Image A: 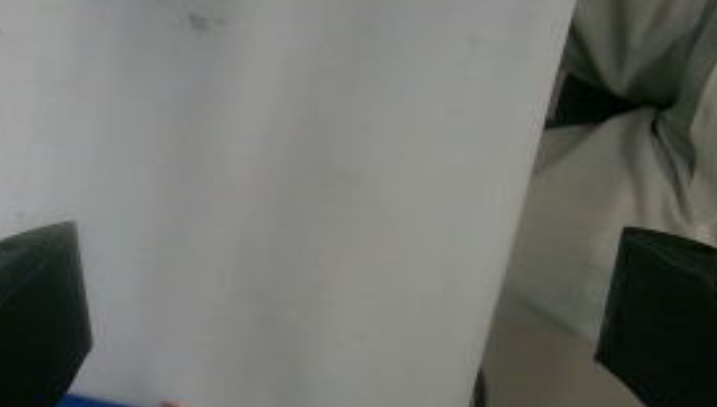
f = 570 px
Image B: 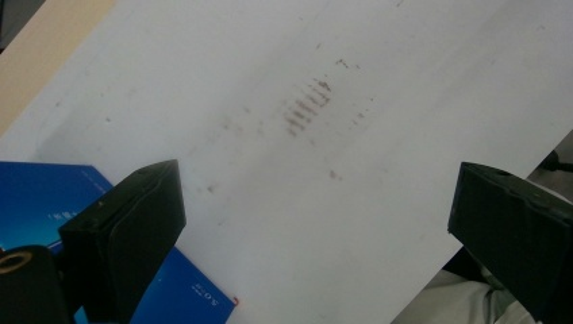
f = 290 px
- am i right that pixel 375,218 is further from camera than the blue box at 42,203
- yes
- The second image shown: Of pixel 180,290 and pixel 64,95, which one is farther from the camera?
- pixel 64,95
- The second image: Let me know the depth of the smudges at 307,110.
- approximately 33.9 cm
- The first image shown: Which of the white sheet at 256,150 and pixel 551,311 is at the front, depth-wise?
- the white sheet at 256,150
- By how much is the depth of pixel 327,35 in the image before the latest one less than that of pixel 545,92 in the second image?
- 6.8 cm
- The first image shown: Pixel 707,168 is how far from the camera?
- approximately 39.6 cm
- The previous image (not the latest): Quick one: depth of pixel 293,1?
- approximately 25.2 cm
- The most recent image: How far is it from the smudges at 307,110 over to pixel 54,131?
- approximately 31.4 cm
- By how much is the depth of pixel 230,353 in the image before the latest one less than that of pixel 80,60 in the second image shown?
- 9.1 cm
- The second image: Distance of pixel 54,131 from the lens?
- approximately 36.1 cm
